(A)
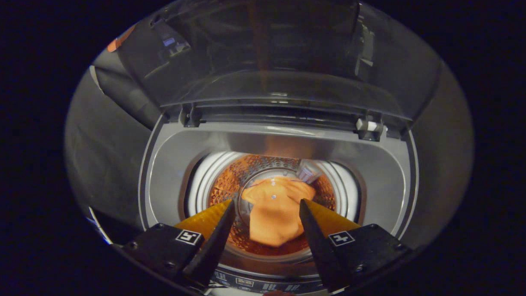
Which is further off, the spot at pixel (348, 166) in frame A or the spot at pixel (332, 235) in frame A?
The spot at pixel (348, 166) in frame A.
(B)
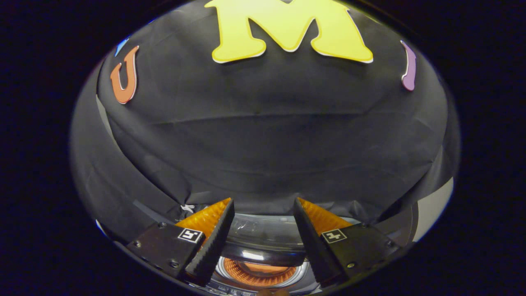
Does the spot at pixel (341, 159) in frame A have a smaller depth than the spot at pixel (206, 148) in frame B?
Yes.
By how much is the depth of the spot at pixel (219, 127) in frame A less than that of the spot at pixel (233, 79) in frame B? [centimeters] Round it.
11 centimetres.
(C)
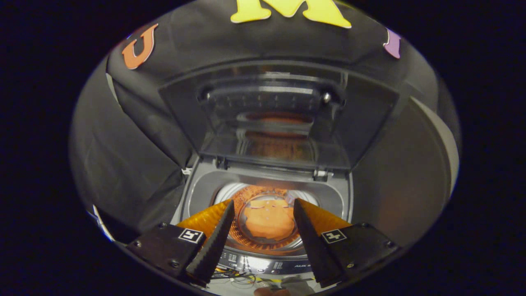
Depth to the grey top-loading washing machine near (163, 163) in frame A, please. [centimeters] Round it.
18 centimetres.
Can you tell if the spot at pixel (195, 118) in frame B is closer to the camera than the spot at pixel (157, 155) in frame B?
Yes.
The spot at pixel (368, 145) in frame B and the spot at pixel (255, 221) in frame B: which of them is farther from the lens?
The spot at pixel (368, 145) in frame B.
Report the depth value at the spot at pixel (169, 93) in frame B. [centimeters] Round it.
29 centimetres.
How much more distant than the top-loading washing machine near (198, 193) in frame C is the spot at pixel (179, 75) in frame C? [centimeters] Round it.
9 centimetres.
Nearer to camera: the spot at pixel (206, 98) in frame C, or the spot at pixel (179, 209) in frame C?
The spot at pixel (206, 98) in frame C.
